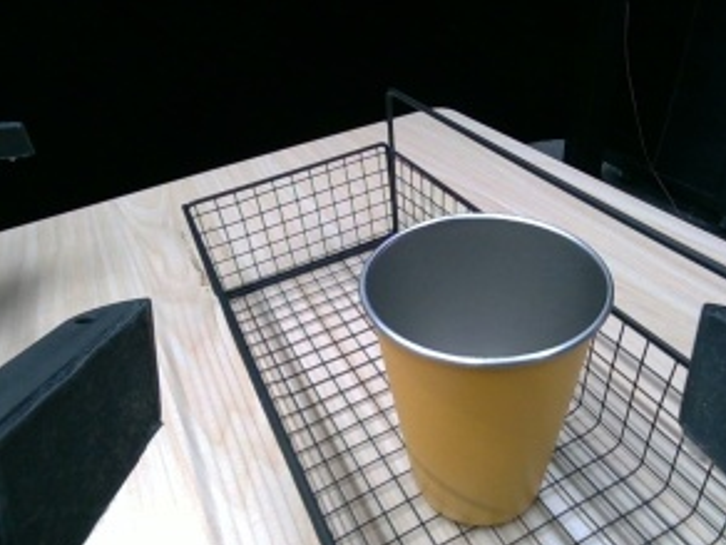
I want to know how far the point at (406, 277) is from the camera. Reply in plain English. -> Relative to the camera, the point at (406, 277) sits at a depth of 8.8 inches.
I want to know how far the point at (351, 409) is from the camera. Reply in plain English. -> Relative to the camera, the point at (351, 409) sits at a depth of 11.4 inches.
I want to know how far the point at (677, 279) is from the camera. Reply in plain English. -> Relative to the camera, the point at (677, 279) sits at a depth of 13.8 inches.
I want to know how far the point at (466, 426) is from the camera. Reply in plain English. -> Relative to the camera, the point at (466, 426) sits at a depth of 7.0 inches.
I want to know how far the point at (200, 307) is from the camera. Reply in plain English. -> Relative to the camera, the point at (200, 307) sits at a depth of 15.0 inches.
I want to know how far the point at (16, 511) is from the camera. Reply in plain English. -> Relative to the camera, the point at (16, 511) sits at a depth of 2.3 inches.
